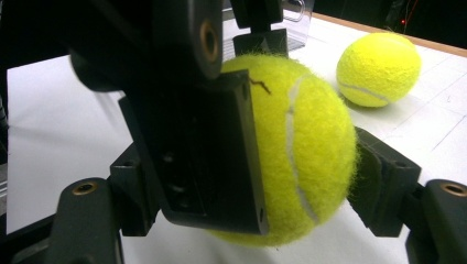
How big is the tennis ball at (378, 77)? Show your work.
Actual size ≈ 6.2 cm
Opposite edges: (378, 33), (378, 106)
Size in the image = 106 - 33 = 73 px
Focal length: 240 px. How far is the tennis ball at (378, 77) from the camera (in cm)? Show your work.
Distance from the camera = focal length · actual size / size in the image = 240 · 6.2 / 73 = 20.4 cm
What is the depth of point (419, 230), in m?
0.065
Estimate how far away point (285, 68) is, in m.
0.070
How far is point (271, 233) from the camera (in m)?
0.083
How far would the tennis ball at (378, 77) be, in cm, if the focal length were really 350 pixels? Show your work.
Distance from the camera = focal length · actual size / size in the image = 350 · 6.2 / 73 = 29.7 cm
